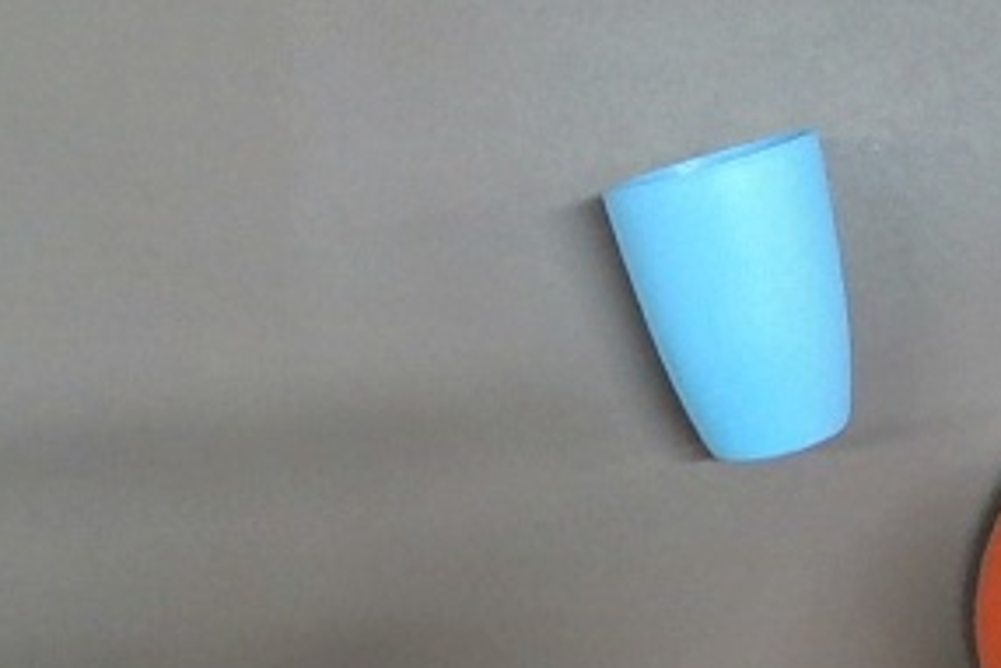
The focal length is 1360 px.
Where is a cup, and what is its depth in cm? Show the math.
Position in the image: (726, 232)
Edge pixels: (706, 154), (793, 450)
Size in pixels = sqrt((793 - 706)**2 + (450 - 154)**2) = 309 px
True size ~ 11.0 cm
Depth = focal length * true size / size in pixels = 1360 * 11.0 / 309 = 48.4 cm
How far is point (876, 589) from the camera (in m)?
0.547
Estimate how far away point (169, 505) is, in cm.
54.2
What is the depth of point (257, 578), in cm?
54.7
